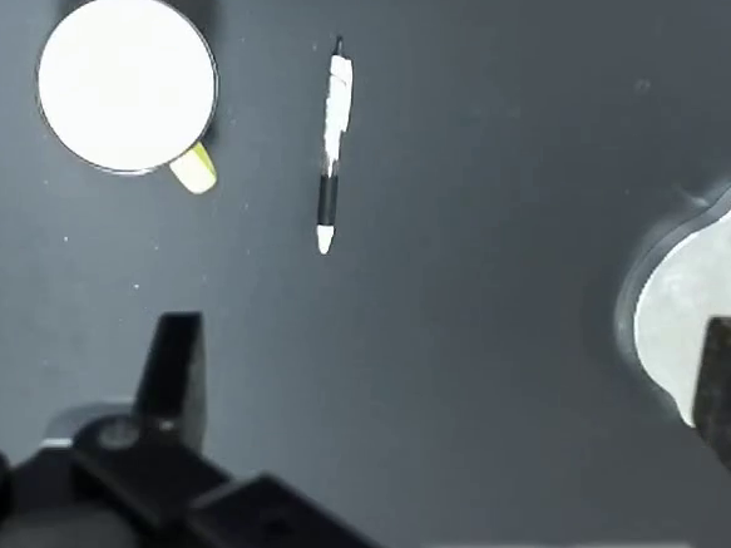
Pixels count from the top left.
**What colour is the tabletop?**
Dark grey

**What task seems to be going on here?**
A gripper seems to be positioned over a tabletop, perhaps to pick up one of the objects on it.

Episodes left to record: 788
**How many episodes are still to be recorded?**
788 episodes

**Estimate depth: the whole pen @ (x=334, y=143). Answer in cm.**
~59.6cm

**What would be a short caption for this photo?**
Pen and mug on a dark table

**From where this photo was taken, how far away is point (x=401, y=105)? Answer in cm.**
~59.7cm

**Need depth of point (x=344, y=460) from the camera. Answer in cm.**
~69.2cm

